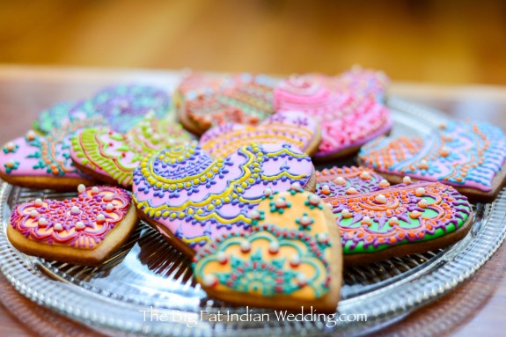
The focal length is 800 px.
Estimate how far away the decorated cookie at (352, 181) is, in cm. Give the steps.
Endpoints: (315, 191), (389, 183)
Physical span ≈ 3.8 cm
Apparent span = √((389 - 315)² + (191 - 183)²) = 74 px
Depth = focal length · physical span / apparent span = 800 · 3.8 / 74 = 41.1 cm
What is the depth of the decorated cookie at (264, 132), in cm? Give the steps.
Endpoints: (201, 135), (321, 132)
Physical span ≈ 6.5 cm
Apparent span = √((321 - 201)² + (135 - 132)²) = 120 px
Depth = focal length · physical span / apparent span = 800 · 6.5 / 120 = 43.3 cm
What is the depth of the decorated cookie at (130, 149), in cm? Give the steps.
Endpoints: (90, 175), (170, 119)
Physical span ≈ 5.1 cm
Apparent span = √((170 - 90)² + (175 - 119)²) = 98 px
Depth = focal length · physical span / apparent span = 800 · 5.1 / 98 = 41.6 cm
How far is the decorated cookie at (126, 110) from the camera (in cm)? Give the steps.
Endpoints: (101, 115), (167, 91)
Physical span ≈ 4.5 cm
Apparent span = √((167 - 101)² + (115 - 91)²) = 70 px
Depth = focal length · physical span / apparent span = 800 · 4.5 / 70 = 51.4 cm
